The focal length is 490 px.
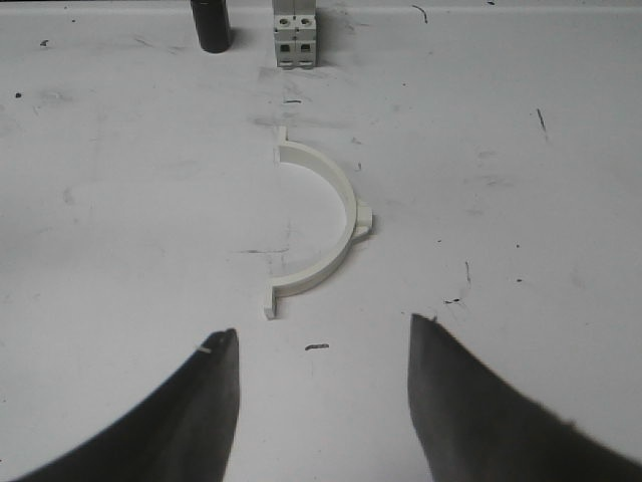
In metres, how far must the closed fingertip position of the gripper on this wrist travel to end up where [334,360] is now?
0.21

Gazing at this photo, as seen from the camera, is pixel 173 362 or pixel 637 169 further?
pixel 637 169

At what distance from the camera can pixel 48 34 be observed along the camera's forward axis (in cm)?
46.7

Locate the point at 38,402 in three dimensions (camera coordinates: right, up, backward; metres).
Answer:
(-0.173, -0.107, -0.308)

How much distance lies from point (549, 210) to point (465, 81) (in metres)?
0.14

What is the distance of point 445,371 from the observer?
0.293 feet

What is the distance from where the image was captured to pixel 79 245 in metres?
0.36

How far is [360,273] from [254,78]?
208mm

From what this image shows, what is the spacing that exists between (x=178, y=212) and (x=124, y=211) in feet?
0.13

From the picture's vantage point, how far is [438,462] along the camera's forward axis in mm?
96

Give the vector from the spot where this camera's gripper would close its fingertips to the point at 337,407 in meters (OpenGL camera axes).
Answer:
(0.009, -0.078, -0.189)

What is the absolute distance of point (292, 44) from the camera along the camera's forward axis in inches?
16.61

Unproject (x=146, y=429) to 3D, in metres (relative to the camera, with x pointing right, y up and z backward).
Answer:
(-0.025, -0.030, -0.074)

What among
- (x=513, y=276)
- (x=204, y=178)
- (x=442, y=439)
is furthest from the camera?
(x=204, y=178)

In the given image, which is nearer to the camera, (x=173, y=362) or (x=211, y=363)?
(x=211, y=363)

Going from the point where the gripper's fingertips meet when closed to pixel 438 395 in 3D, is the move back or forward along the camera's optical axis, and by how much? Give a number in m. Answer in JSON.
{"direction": "back", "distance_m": 0.024}

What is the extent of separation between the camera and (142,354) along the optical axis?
32.3 centimetres

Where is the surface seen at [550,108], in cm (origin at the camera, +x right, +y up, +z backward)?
(19.9, 10.3, -42.7)

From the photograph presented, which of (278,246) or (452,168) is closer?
(278,246)

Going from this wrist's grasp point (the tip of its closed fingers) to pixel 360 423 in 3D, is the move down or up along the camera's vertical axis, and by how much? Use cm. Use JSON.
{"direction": "down", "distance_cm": 8.6}

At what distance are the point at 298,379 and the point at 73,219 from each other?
0.21m

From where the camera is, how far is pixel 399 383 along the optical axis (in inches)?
12.33

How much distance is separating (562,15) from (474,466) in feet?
1.72

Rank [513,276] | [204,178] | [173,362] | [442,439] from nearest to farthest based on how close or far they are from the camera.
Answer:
[442,439]
[173,362]
[513,276]
[204,178]

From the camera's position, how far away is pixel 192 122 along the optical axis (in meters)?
0.42

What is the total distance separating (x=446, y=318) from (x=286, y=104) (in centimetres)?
22.3

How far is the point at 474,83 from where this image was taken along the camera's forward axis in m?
0.44
